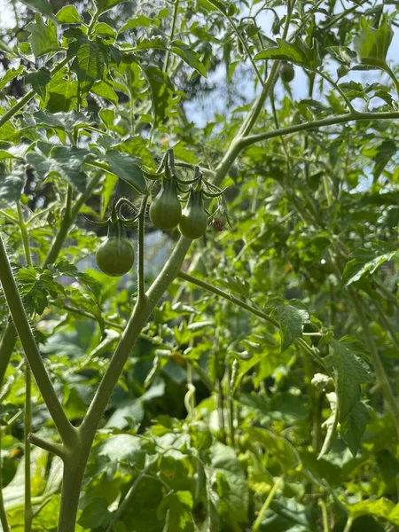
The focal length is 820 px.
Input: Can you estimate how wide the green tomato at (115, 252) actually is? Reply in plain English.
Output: The breadth of the green tomato at (115, 252) is about 2.8 centimetres.
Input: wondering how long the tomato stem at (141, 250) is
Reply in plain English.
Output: Tip to tip, the tomato stem at (141, 250) measures about 8.1 centimetres.
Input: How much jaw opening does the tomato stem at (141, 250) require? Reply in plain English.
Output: The width across the tomato stem at (141, 250) works out to 0.5 centimetres.
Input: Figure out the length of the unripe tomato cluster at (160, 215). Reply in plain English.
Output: The span of the unripe tomato cluster at (160, 215) along its longest direction is 10.0 centimetres.
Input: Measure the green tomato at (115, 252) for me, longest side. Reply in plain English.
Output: The true length of the green tomato at (115, 252), not its pixel size, is 4.1 centimetres.
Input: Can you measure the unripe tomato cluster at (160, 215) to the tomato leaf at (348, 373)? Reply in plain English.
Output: The real-world distance between the unripe tomato cluster at (160, 215) and the tomato leaf at (348, 373) is approximately 20.7 centimetres.
